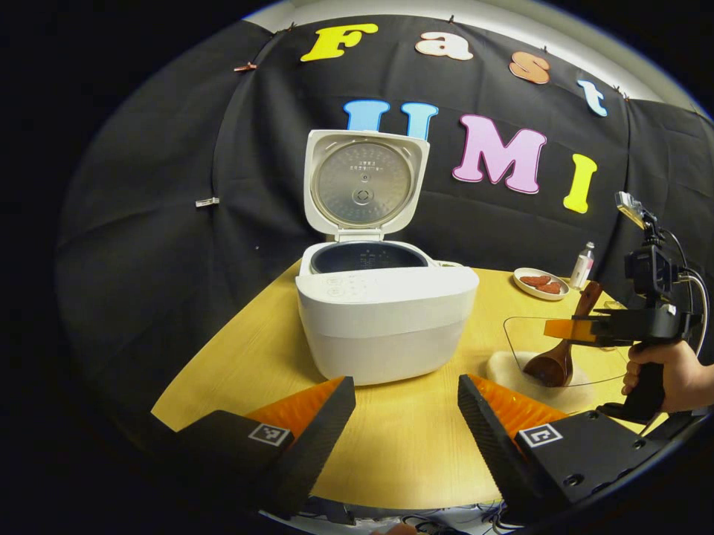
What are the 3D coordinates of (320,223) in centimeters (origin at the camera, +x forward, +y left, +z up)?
(49.0, 7.8, 10.5)

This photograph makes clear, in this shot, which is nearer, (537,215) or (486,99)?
(486,99)

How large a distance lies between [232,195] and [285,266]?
403 mm

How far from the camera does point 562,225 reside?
698mm

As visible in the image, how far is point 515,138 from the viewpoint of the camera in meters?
0.603

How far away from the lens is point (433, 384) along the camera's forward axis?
32.0 centimetres

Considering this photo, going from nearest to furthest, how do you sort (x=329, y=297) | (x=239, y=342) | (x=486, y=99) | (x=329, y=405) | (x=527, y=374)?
(x=329, y=405) < (x=329, y=297) < (x=527, y=374) < (x=239, y=342) < (x=486, y=99)

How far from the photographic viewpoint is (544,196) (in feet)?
2.204

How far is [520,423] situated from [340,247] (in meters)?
0.459

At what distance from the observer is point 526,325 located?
1.454 feet

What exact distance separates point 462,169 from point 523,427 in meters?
0.854

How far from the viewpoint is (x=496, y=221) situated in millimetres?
757

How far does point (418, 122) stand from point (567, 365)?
875mm

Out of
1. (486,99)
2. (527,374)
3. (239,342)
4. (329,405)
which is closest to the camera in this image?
(329,405)

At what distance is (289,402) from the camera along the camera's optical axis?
11.0cm

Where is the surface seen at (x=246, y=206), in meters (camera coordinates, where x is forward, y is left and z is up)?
(0.842, 0.445, 0.269)

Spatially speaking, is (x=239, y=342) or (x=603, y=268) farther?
(x=603, y=268)

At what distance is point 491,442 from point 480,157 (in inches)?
35.11

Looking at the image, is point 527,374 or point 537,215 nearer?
point 527,374

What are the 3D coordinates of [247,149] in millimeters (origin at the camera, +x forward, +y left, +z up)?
(757, 457, 515)

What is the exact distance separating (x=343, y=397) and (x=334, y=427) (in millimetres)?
25

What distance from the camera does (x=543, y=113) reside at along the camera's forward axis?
0.511 m

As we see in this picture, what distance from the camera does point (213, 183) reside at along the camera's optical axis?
2.480ft
